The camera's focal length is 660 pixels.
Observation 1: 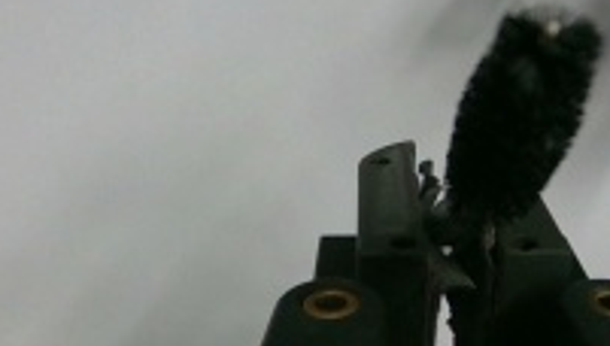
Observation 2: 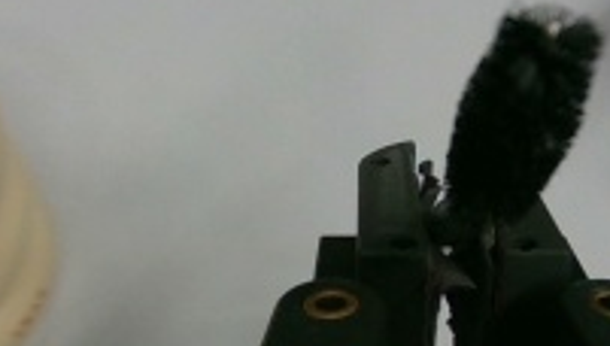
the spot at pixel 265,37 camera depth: 31.8 cm
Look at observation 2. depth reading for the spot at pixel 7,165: 19.3 cm
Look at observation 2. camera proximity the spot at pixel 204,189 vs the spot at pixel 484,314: the spot at pixel 484,314
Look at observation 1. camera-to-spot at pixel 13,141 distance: 24.5 cm
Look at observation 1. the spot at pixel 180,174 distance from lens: 24.4 cm
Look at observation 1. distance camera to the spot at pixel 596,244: 24.5 cm
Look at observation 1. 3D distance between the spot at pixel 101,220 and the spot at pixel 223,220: 4.1 cm
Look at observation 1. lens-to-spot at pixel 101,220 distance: 23.3 cm
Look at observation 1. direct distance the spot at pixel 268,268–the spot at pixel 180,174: 4.8 cm
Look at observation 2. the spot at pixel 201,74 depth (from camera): 30.3 cm
